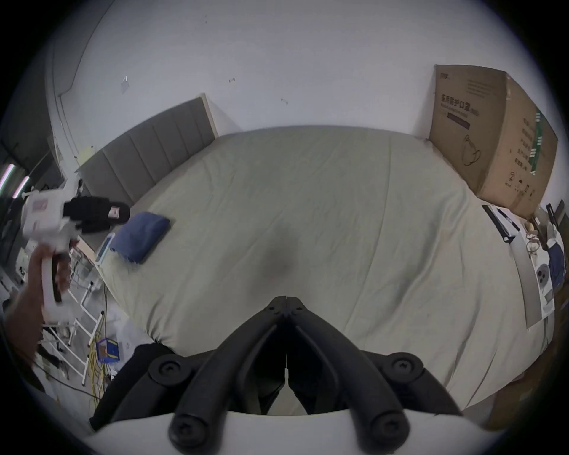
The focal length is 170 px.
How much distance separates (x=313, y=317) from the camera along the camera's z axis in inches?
3.10

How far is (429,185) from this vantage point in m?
0.383

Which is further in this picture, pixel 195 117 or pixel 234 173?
pixel 195 117

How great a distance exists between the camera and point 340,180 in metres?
0.442

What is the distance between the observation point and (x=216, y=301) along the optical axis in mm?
264

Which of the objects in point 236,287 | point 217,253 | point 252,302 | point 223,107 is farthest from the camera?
point 223,107

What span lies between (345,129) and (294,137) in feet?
1.005

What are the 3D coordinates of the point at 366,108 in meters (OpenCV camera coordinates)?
(0.473, -0.690, 0.737)

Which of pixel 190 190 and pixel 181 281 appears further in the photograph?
pixel 190 190

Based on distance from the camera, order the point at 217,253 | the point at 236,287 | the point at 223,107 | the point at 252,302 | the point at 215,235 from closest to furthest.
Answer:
the point at 252,302
the point at 236,287
the point at 217,253
the point at 215,235
the point at 223,107

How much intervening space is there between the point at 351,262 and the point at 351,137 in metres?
0.655

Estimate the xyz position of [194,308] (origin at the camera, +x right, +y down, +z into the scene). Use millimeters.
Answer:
(-163, 148, 258)

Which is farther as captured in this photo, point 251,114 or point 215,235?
point 251,114

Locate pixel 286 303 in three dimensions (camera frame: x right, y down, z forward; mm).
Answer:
(1, 46, 96)

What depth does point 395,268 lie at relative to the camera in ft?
0.814

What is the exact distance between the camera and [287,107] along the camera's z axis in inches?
34.68

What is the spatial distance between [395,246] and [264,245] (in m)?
0.259

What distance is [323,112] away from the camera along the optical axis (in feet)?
2.755

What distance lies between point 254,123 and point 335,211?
100.7 centimetres

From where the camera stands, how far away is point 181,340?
21.7 cm

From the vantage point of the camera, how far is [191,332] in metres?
0.227

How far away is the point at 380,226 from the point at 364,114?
842 millimetres

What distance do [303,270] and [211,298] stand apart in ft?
0.569
